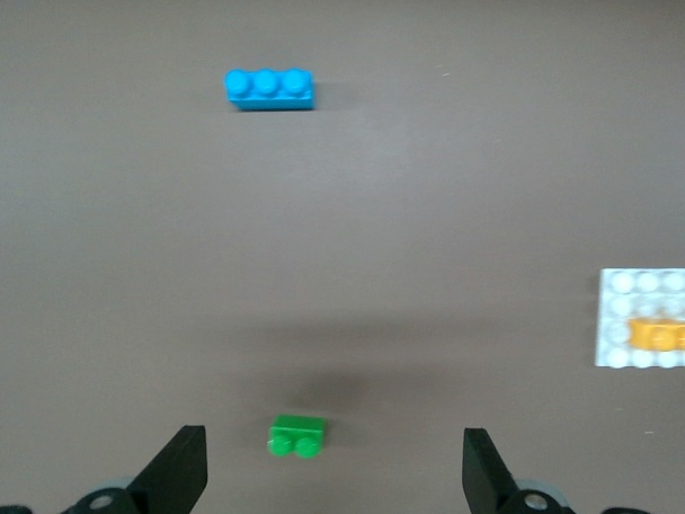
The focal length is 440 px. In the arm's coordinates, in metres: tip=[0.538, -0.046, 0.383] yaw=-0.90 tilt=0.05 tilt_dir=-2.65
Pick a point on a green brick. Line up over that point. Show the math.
Green brick: at (296, 433)
Going straight down, the gripper lands at: (358, 281)
Error right in the picture ≈ -0.078 m
Error up in the picture ≈ -0.182 m
Picture right, in the arm's axes = (cos(yaw), sin(yaw)) = (cos(-0.90), sin(-0.90)) = (0.622, -0.783)
Picture up, in the arm's axes = (-sin(yaw), cos(yaw)) = (0.783, 0.622)
Move = error right × picture right + error up × picture up = -0.078 × (0.622, -0.783) + (-0.182) × (0.783, 0.622) = (-0.191, -0.052) m
New position = tip + move = (0.538, -0.046) + (-0.191, -0.052) = (0.347, -0.098) m
Distance to move = √((-0.191)² + (-0.052)²) = 0.198 m
Already lined up (within 0.02 m)? 0.198 ≥ 0.02, so no
